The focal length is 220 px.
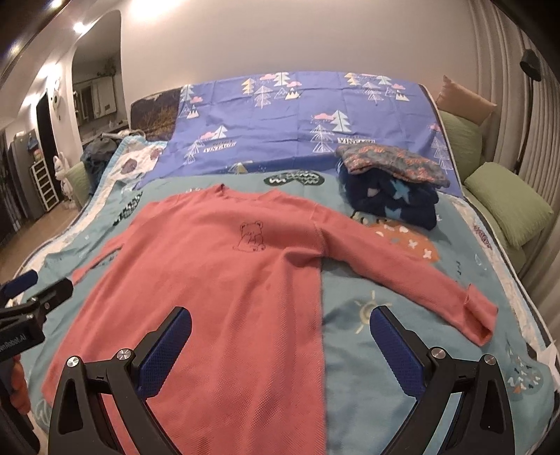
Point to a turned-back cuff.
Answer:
(480,315)

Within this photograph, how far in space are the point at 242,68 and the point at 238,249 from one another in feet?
4.292

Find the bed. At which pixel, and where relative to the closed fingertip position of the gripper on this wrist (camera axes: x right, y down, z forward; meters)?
(353,373), offset (0.066, 0.082, 0.040)

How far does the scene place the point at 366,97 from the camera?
85.5 cm

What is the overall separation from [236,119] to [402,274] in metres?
1.073

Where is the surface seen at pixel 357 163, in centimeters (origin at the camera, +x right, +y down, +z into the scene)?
(13.1, -14.4, 33.9)

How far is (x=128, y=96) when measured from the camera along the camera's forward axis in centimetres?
113.1

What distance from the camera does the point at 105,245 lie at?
0.406 m

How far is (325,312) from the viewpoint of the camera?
0.222m

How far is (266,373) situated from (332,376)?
6.0 centimetres

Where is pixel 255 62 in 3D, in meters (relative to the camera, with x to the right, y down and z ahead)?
(-0.160, -1.122, 0.958)

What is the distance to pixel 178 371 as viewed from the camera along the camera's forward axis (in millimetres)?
167

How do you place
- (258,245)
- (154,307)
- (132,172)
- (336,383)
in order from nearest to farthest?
(336,383), (154,307), (258,245), (132,172)

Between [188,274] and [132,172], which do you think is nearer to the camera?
[188,274]

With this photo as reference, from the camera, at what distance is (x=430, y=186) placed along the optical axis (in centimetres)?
32.1

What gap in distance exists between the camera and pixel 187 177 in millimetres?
610

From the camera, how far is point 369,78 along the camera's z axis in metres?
0.874

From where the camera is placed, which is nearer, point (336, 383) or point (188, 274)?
point (336, 383)

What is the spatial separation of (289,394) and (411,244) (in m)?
0.287
